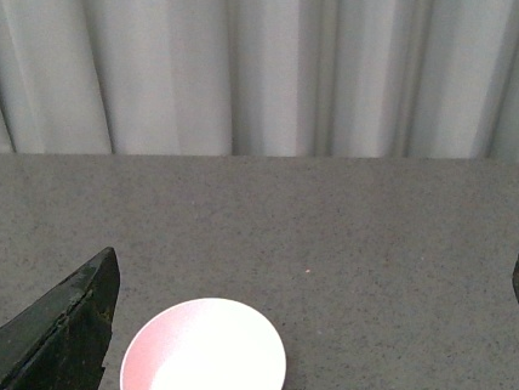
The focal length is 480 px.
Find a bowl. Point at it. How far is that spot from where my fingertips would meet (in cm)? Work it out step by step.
Where the fingertips would meet: at (305, 260), depth ≈ 10.0 cm
Bowl: at (203, 367), depth ≈ 41.2 cm
Ahead = object depth − fingertip depth = 41.2 − 10.0 = 31.2 cm
Right of the fingertips ≈ -6.3 cm
Down from the fingertips ≈ 16.2 cm
Straight-line distance = √(ahead² + right² + down²) = √(31.2² + (-6.3)² + 16.2²) = 35.7 cm
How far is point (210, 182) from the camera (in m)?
0.642
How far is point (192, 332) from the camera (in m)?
0.415
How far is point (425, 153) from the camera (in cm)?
74.6
